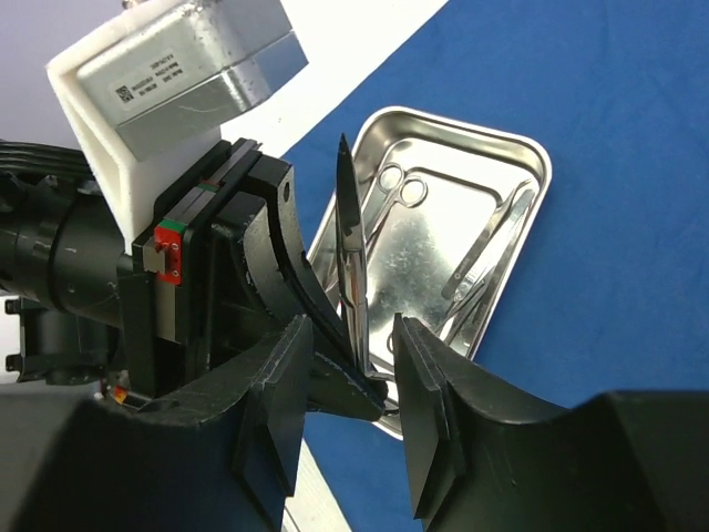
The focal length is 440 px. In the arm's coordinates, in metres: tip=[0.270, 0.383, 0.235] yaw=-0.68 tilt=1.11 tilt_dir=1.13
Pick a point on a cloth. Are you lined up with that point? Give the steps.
Cloth: pixel (602, 80)
Where the gripper would land if lowered vertically: (466, 334)
Error right in the image ≈ 0.112 m
Error up in the image ≈ 0.192 m
Image right, in the arm's axes = (cos(yaw), sin(yaw)) = (cos(-0.68), sin(-0.68)) = (0.778, -0.629)
Image up, in the arm's axes = (-sin(yaw), cos(yaw)) = (0.629, 0.778)
Move = error right × image right + error up × image up = 0.112 × (0.778, -0.629) + 0.192 × (0.629, 0.778) = (0.208, 0.079) m
New position = tip + move = (0.270, 0.383) + (0.208, 0.079) = (0.478, 0.462) m
Distance to move = √(0.208² + 0.079²) = 0.222 m
Lined up (within 0.02 m)? 0.222 ≥ 0.02, so no
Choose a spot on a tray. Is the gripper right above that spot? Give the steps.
Tray: pixel (471, 183)
Where the gripper would land if lowered vertically: (466, 334)
Error right in the image ≈ 0.009 m
Error up in the image ≈ 0.126 m
Image right, in the arm's axes = (cos(yaw), sin(yaw)) = (cos(-0.68), sin(-0.68)) = (0.778, -0.629)
Image up, in the arm's axes = (-sin(yaw), cos(yaw)) = (0.629, 0.778)
Move = error right × image right + error up × image up = 0.009 × (0.778, -0.629) + 0.126 × (0.629, 0.778) = (0.086, 0.092) m
New position = tip + move = (0.270, 0.383) + (0.086, 0.092) = (0.356, 0.475) m
Distance to move = √(0.086² + 0.092²) = 0.126 m
Lined up (within 0.02 m)? 0.126 ≥ 0.02, so no
